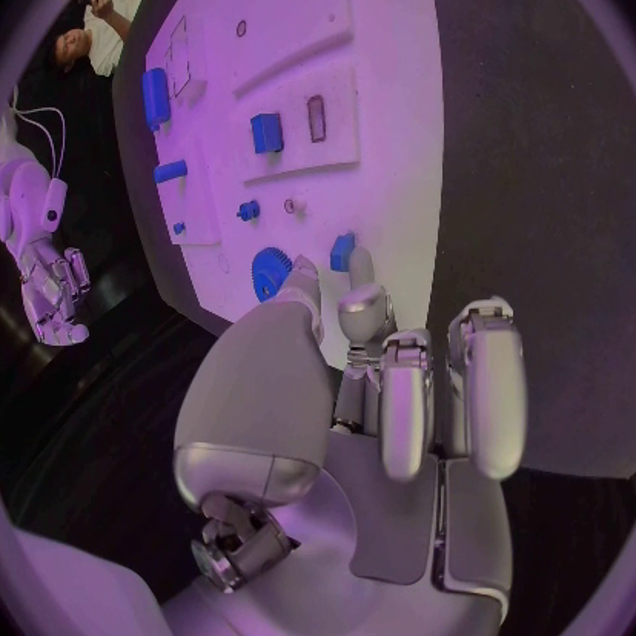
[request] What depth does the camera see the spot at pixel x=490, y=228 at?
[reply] around 95mm
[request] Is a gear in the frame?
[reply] yes
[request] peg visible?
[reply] yes
